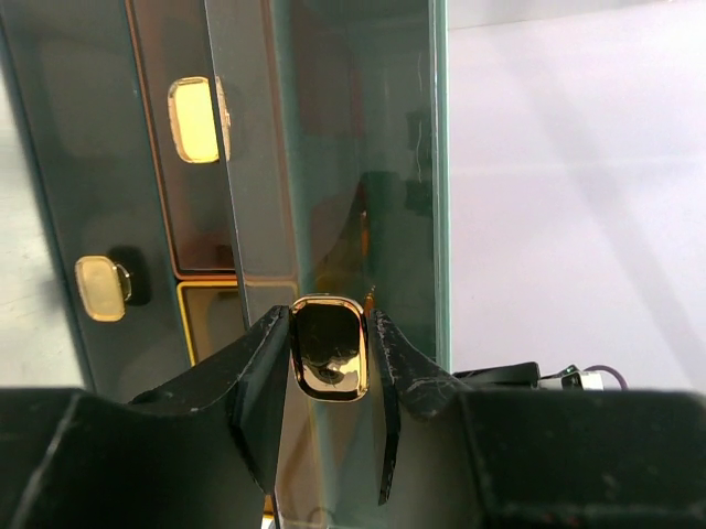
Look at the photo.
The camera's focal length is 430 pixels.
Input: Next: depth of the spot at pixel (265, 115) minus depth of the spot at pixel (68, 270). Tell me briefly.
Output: -5.3 centimeters, approximately.
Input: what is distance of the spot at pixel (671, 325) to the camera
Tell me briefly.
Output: 79.2 centimeters from the camera.
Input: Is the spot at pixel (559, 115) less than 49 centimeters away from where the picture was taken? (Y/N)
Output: N
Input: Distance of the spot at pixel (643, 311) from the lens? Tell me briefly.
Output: It's about 79.8 centimeters away.
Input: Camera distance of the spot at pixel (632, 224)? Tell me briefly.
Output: About 76.9 centimeters from the camera.
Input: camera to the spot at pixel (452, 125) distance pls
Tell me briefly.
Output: Approximately 79.9 centimeters.
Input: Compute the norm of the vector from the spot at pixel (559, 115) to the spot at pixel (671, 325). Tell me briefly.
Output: It comes to 44.0 centimeters.
